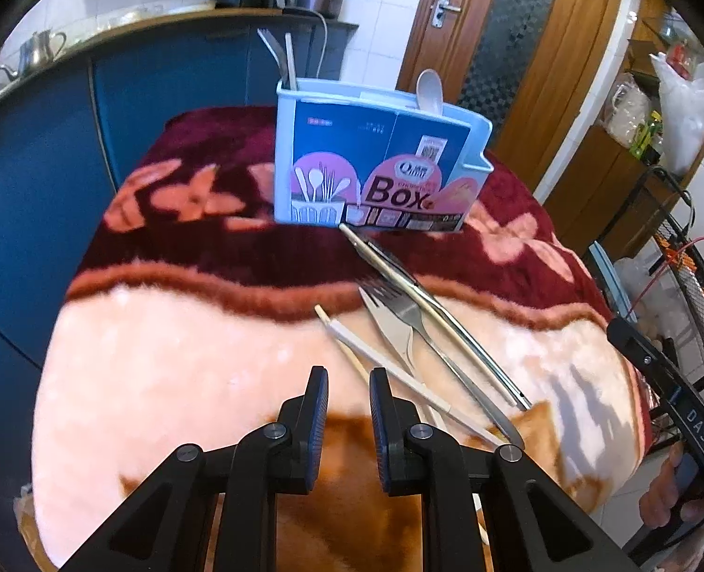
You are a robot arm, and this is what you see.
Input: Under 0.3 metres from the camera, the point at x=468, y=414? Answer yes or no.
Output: yes
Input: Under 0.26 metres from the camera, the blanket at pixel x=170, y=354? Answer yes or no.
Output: yes
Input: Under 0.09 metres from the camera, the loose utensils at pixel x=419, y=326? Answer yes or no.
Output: no
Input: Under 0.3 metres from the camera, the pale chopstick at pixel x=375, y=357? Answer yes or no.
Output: yes
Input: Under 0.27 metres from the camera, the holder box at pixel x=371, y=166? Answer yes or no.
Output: yes
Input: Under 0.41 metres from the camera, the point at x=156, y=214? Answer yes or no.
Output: yes
